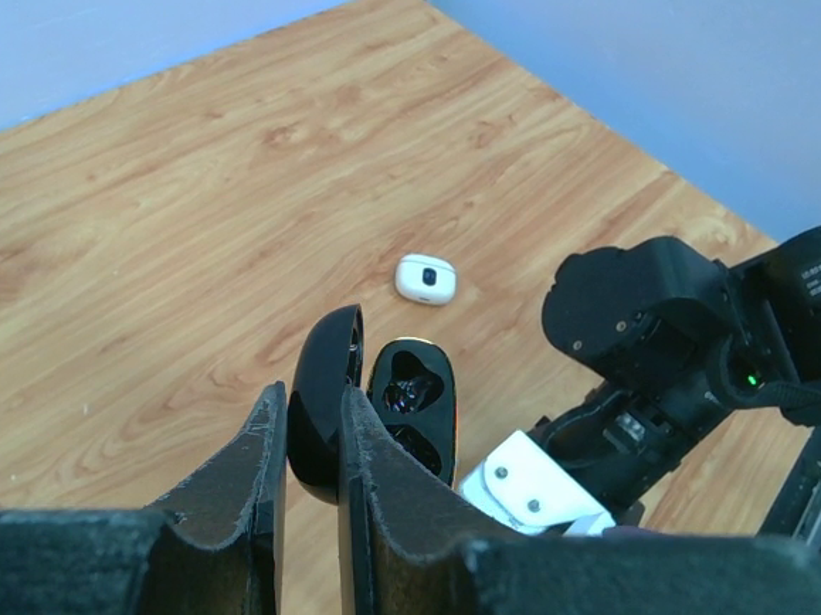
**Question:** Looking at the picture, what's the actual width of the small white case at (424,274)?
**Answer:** Around 2.1 in across.

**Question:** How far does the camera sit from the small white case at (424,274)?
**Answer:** Looks like 21.2 in.

